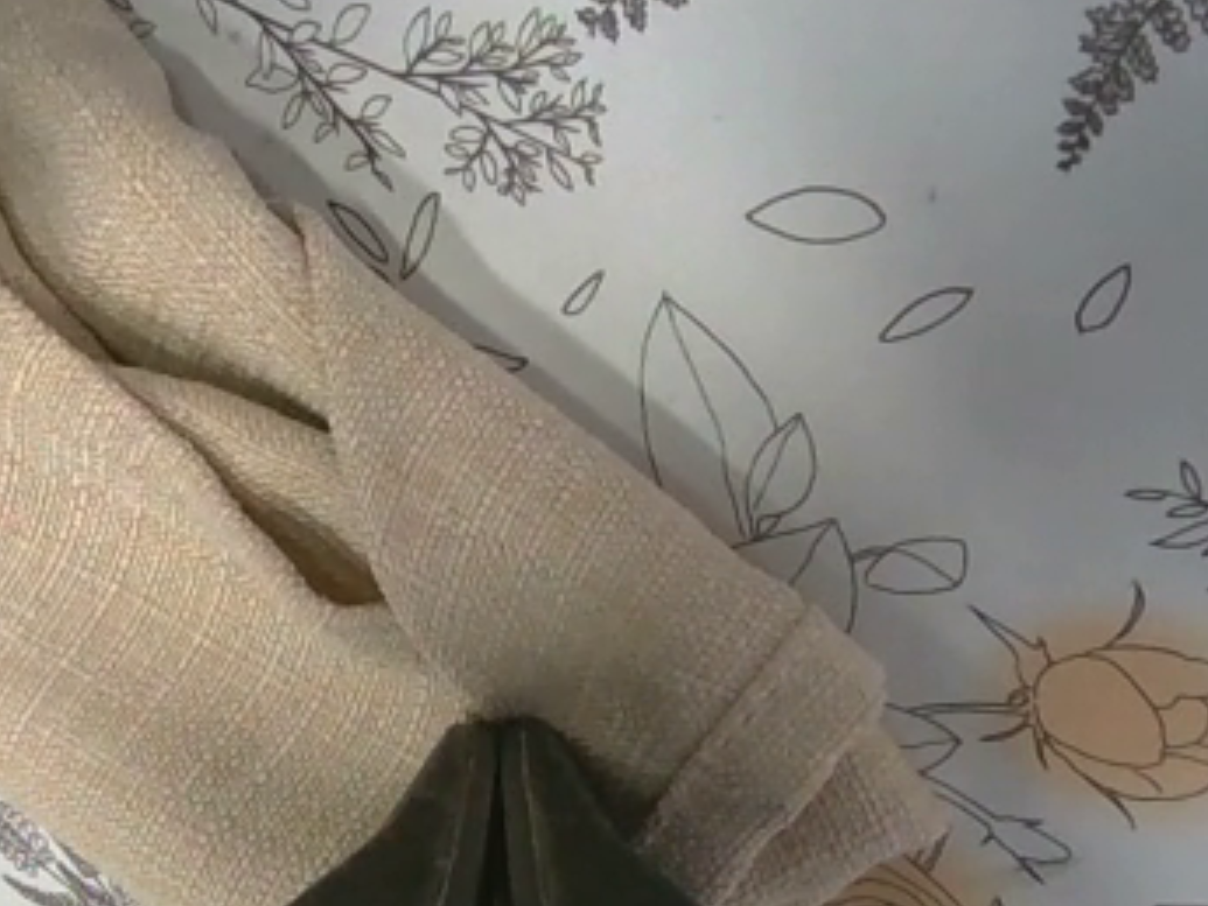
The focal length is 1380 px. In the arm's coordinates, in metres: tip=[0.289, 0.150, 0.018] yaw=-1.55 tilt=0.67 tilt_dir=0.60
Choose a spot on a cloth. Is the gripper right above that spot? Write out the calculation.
Cloth: pixel (152, 508)
Spot straight below the gripper: (535, 722)
Offset right in the image ≈ -0.033 m
Offset up in the image ≈ 0.027 m
Image right, in the arm's axes = (cos(yaw), sin(yaw)) = (cos(-1.55), sin(-1.55)) = (0.021, -1.000)
Image up, in the arm's axes = (-sin(yaw), cos(yaw)) = (1.000, 0.021)
Move = offset right · image right + offset up · image up = -0.033 · (0.021, -1.000) + 0.027 · (1.000, 0.021) = (0.026, 0.034) m
Target = tip + move = (0.289, 0.150) + (0.026, 0.034) = (0.315, 0.184) m
Distance to move = √(0.026² + 0.034²) = 0.043 m
Lined up (within 0.02 m)? 0.043 ≥ 0.02, so no
